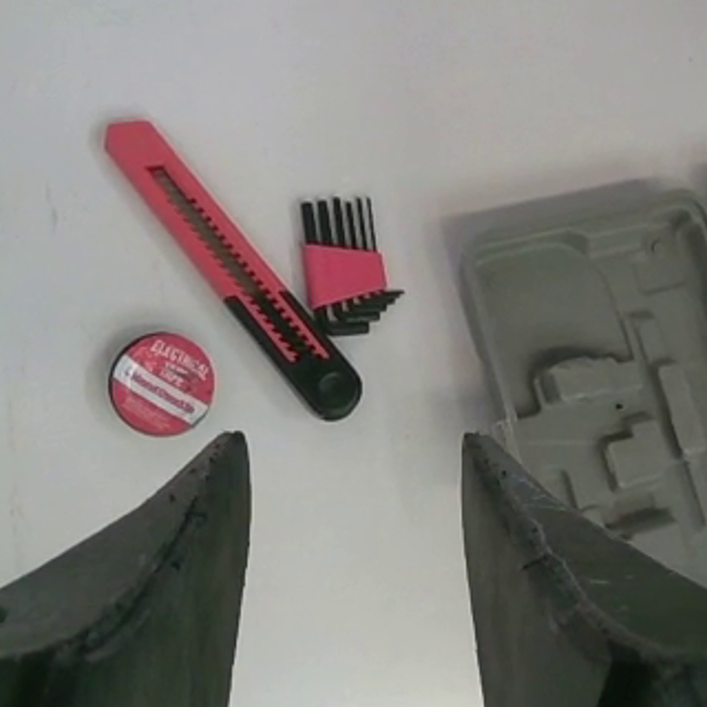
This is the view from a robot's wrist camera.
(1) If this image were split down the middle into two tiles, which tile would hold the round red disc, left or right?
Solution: Left
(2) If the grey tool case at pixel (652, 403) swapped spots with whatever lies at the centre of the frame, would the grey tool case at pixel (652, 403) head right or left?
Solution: Left
